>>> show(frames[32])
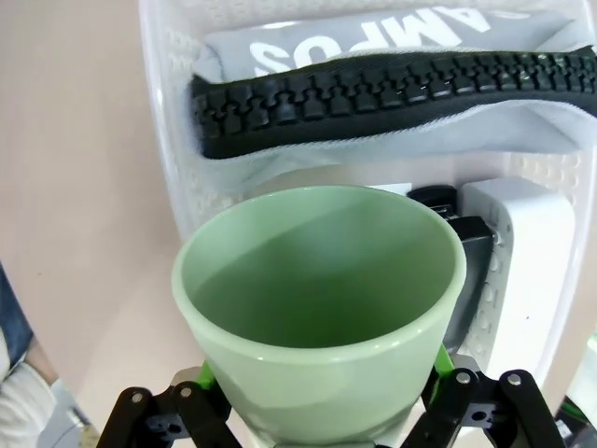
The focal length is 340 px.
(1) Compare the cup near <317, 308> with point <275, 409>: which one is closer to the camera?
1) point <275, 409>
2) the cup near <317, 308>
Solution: 1
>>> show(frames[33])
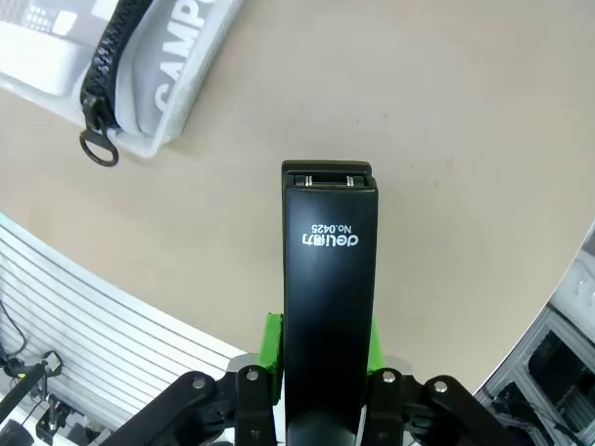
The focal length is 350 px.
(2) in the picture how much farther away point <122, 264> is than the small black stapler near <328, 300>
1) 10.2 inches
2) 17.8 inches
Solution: 1
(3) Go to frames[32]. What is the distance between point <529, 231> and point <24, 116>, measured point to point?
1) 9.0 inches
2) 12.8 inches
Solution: 2
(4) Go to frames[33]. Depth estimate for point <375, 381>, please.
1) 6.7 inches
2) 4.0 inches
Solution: 2
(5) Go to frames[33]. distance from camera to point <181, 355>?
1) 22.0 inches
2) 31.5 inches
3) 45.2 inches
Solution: 1
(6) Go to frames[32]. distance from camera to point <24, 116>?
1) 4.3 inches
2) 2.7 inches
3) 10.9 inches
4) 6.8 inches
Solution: 4
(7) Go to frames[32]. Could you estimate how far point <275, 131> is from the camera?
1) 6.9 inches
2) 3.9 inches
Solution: 2
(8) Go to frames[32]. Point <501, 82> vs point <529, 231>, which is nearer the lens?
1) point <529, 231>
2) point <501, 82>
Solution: 2
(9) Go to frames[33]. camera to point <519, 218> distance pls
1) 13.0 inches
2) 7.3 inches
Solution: 1
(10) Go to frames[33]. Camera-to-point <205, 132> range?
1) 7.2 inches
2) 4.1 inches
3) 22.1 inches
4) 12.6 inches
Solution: 4
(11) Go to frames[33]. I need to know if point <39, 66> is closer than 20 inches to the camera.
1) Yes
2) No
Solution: 1
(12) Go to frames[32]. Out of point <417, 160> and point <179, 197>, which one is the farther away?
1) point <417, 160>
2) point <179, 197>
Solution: 1
